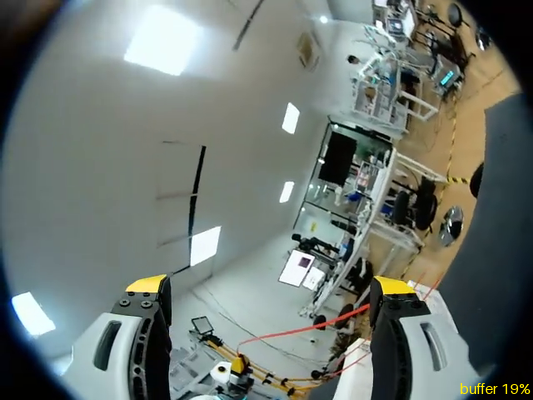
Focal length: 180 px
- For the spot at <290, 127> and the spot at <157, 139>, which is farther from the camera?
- the spot at <290, 127>
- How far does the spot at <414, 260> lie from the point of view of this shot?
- 4.5ft
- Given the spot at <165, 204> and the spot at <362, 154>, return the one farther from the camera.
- the spot at <362, 154>
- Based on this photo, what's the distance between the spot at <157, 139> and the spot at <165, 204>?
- 2.3ft
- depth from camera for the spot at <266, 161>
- 10.7ft
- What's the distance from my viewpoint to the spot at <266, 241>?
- 16.7ft
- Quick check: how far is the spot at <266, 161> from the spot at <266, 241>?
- 8.6ft
